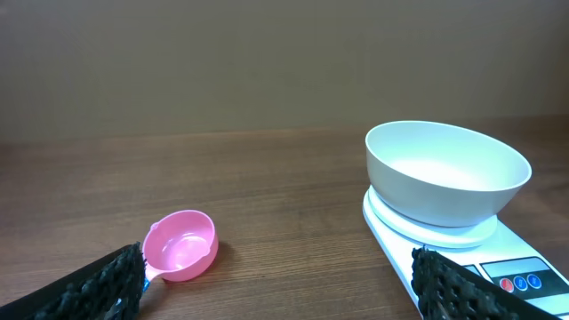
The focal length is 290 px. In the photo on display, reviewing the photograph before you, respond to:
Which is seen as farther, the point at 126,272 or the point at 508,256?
the point at 508,256

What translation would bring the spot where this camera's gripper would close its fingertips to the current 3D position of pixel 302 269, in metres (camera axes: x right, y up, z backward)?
(0.020, -0.081, -0.209)

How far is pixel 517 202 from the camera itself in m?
0.411

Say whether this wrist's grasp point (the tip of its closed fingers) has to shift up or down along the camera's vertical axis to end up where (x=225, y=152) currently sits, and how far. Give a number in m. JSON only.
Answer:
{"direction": "up", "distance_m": 0.049}

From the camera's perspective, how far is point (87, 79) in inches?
20.57

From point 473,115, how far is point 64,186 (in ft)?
2.759

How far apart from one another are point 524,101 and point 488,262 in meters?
0.606

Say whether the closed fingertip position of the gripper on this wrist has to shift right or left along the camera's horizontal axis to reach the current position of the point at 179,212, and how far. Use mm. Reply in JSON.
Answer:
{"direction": "left", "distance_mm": 114}

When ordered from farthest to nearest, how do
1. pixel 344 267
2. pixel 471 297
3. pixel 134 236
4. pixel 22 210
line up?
pixel 22 210 > pixel 134 236 > pixel 344 267 > pixel 471 297

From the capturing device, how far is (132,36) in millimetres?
500

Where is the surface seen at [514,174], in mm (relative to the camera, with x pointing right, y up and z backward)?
(248, -15, -309)

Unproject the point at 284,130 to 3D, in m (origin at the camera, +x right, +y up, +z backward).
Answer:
(0.000, 0.066, -0.621)

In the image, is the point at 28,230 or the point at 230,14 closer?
the point at 28,230

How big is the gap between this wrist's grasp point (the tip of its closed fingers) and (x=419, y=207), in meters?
0.233

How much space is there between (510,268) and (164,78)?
0.582 meters

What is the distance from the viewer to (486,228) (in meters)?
0.301

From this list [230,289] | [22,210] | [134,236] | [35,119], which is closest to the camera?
[230,289]

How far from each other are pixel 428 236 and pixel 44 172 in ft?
1.861

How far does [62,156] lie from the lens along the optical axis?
1.671 ft

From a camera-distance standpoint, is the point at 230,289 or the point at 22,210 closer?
the point at 230,289

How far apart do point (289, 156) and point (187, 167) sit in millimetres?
177

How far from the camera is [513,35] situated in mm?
605

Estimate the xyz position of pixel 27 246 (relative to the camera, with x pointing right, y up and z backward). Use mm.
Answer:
(-293, -97, -324)

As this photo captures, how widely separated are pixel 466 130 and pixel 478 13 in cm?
36.0

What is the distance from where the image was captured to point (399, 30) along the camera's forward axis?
567 millimetres

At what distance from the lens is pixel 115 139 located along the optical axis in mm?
574

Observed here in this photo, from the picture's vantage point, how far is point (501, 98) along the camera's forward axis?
0.677 meters
